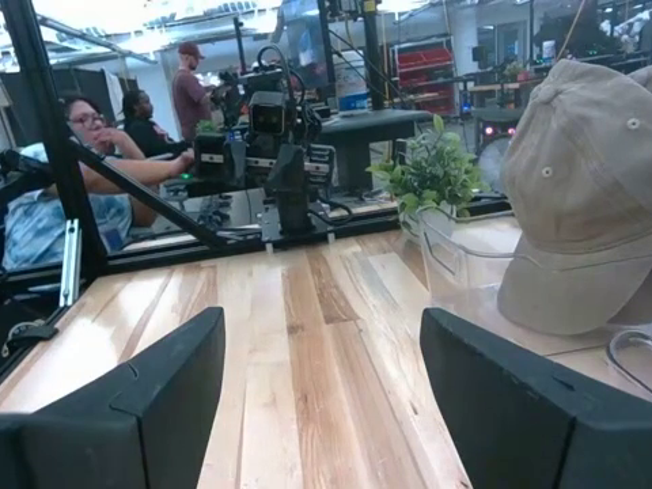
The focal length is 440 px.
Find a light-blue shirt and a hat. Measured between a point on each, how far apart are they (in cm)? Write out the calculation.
Light-blue shirt: pixel (27, 246), depth ≈ 85.3 cm
Hat: pixel (607, 175), depth ≈ 33.3 cm
Gap in the image plane ≈ 74.4 cm
Depth gap = 85.3 - 33.3 = 52.0 cm
Distance = √(gap in the image plane² + depth gap²) = √(74.4² + 52.0²) = 90.8 cm
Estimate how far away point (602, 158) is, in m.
0.335
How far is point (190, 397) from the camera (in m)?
0.079
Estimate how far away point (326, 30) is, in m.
1.428
